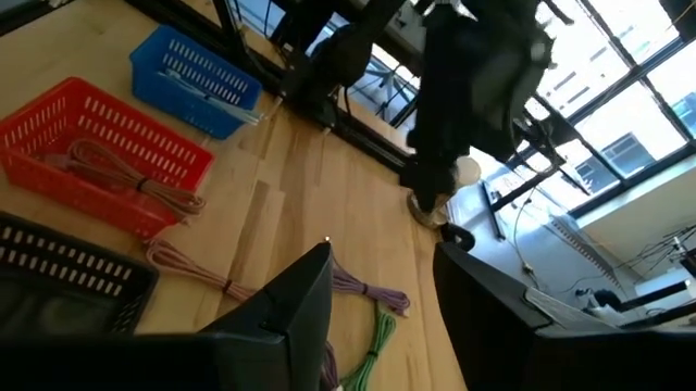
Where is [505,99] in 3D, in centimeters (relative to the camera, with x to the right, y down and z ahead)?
(12.0, -7.7, 27.9)

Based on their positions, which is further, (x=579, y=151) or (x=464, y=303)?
(x=579, y=151)

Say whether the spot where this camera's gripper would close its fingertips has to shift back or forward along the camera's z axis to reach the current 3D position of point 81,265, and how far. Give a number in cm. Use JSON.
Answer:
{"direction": "forward", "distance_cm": 16.9}

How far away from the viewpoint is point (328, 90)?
668 millimetres

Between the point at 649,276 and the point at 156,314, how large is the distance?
228.38 inches

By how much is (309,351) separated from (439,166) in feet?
0.907

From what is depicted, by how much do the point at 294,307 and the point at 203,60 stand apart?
0.545m

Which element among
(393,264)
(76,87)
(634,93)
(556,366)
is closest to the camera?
(556,366)

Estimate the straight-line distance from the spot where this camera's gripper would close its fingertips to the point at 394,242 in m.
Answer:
0.523

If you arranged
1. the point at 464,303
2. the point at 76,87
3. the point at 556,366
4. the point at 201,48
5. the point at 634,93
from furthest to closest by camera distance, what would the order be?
the point at 634,93
the point at 201,48
the point at 76,87
the point at 464,303
the point at 556,366

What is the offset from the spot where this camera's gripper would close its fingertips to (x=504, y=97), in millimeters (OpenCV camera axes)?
(107, -97, 168)

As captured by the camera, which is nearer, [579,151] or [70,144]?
[70,144]

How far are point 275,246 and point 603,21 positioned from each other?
4069 mm

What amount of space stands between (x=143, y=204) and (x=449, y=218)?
592 mm

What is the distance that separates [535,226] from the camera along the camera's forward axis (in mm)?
3908

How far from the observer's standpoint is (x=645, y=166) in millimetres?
4192

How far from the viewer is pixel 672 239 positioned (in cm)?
430.6

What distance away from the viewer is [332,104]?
0.720m

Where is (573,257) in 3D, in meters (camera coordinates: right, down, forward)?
(2.549, 0.723, 4.068)

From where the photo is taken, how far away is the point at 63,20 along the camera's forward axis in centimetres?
45.0

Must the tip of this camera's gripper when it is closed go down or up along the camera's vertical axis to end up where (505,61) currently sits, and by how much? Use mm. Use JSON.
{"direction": "up", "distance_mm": 120}

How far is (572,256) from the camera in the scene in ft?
13.263

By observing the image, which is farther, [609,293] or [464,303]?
[609,293]

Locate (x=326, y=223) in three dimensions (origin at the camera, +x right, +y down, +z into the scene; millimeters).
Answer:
(-43, 42, 544)

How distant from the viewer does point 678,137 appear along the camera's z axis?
3901 mm

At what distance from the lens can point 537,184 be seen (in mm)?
3114

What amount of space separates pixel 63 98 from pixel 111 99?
39 mm
